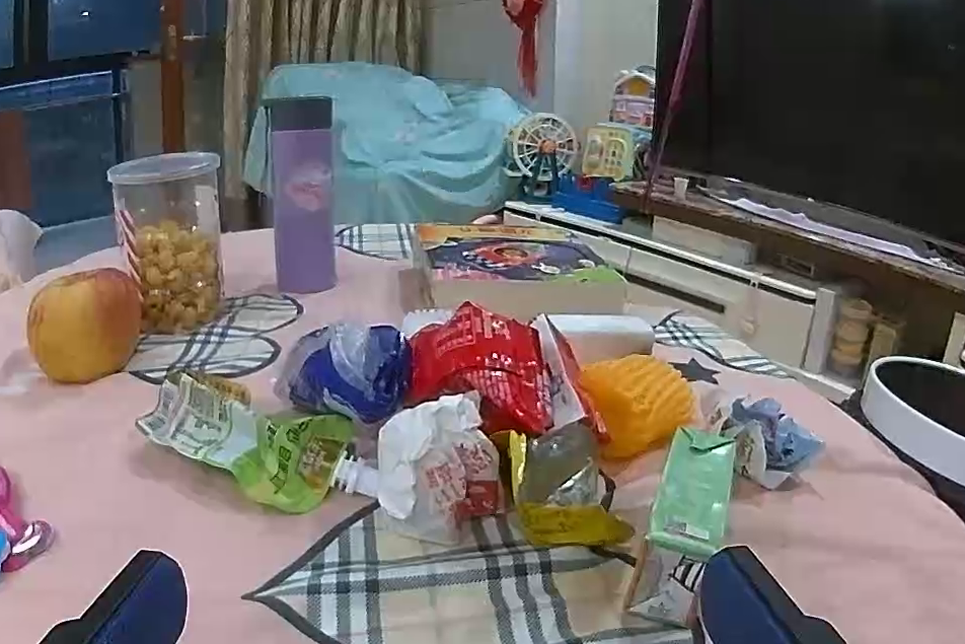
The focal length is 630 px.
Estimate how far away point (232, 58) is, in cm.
232.1
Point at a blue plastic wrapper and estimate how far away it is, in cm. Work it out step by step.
Pixel: (348, 368)
Opposite edges: (336, 413), (356, 325)
Apparent span = sqrt((356 - 336)^2 + (413 - 325)^2) = 90 px
Real span: about 4.7 cm
Depth = focal length * real span / apparent span = 630 * 4.7 / 90 = 32.9 cm
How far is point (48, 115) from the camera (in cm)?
306.9
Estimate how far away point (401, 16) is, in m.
2.723
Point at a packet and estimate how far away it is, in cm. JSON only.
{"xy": [685, 532], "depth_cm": 22.9}
